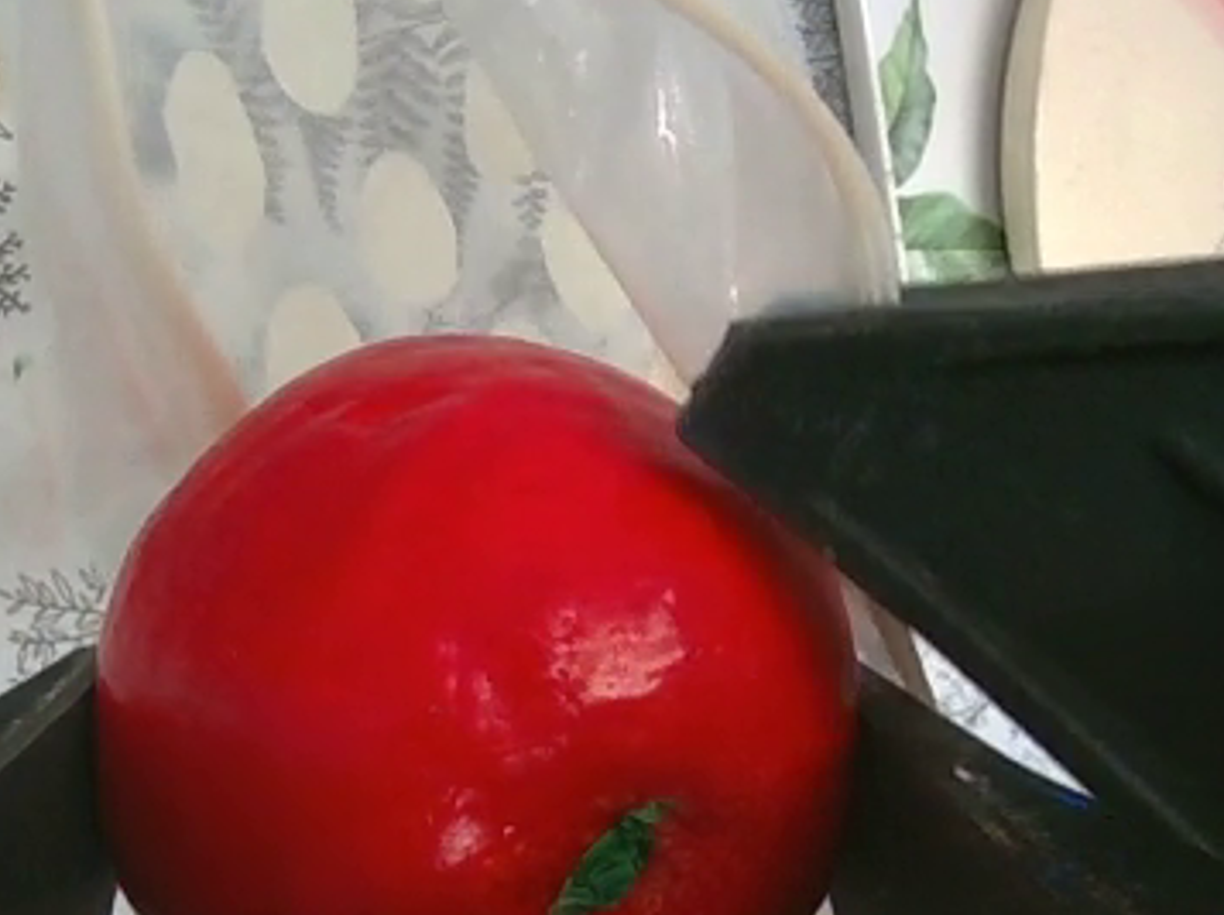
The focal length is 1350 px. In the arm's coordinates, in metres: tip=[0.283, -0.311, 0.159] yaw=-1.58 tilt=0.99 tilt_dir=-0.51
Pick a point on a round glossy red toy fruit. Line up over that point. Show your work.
Round glossy red toy fruit: at (478, 693)
Going straight down, the gripper lands at: (471, 689)
Offset right in the picture ≈ -0.024 m
Offset up in the picture ≈ 0.007 m
Picture right, in the arm's axes = (cos(yaw), sin(yaw)) = (cos(-1.58), sin(-1.58)) = (-0.009, -1.000)
Picture up, in the arm's axes = (-sin(yaw), cos(yaw)) = (1.000, -0.009)
Move = offset right × picture right + offset up × picture up = -0.024 × (-0.009, -1.000) + 0.007 × (1.000, -0.009) = (0.007, 0.024) m
Target = tip + move = (0.283, -0.311) + (0.007, 0.024) = (0.290, -0.287) m
Length of the move = √(0.007² + 0.024²) = 0.025 m
Lined up to begin with (within 0.02 m)? 0.025 ≥ 0.02, so no
